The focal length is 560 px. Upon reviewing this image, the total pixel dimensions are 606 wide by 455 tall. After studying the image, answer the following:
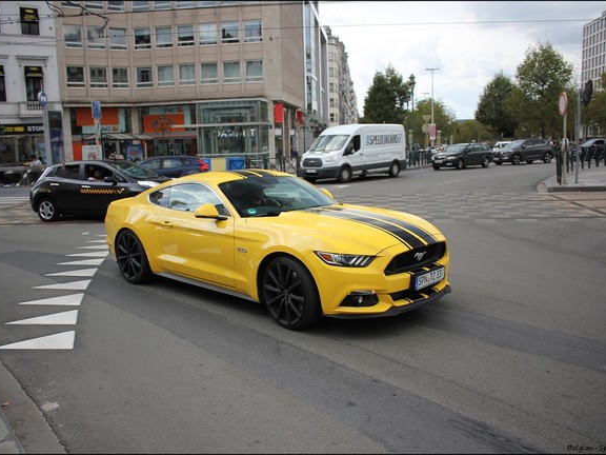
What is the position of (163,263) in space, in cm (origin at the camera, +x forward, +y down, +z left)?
(671, 44, 169)

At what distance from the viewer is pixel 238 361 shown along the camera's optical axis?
4563 millimetres

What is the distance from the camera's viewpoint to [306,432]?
3.42 meters

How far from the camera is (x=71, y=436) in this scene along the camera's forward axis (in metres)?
3.45

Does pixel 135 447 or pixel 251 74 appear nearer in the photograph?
pixel 135 447

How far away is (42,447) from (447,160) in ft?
114

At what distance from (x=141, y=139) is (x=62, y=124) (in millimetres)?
6724

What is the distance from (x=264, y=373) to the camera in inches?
170

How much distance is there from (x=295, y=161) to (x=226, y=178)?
30307 mm

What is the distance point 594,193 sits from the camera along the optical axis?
57.3 ft

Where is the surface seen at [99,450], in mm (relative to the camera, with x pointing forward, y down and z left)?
(3278, 1324, 1211)

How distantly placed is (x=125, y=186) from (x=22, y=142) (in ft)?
116

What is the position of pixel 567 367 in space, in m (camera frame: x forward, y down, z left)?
(4.34, 1.08, -2.05)

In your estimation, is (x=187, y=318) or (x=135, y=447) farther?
(x=187, y=318)

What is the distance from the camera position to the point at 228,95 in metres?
45.9

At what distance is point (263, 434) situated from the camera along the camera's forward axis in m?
3.40

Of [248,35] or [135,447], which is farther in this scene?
[248,35]

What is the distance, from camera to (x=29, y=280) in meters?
7.70

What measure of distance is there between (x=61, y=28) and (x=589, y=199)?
42.9 meters

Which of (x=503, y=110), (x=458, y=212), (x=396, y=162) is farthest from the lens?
(x=503, y=110)

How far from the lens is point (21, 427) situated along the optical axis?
359 centimetres

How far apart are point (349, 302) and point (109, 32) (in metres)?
47.7

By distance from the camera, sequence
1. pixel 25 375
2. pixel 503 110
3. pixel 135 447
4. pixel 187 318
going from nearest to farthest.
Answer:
pixel 135 447
pixel 25 375
pixel 187 318
pixel 503 110
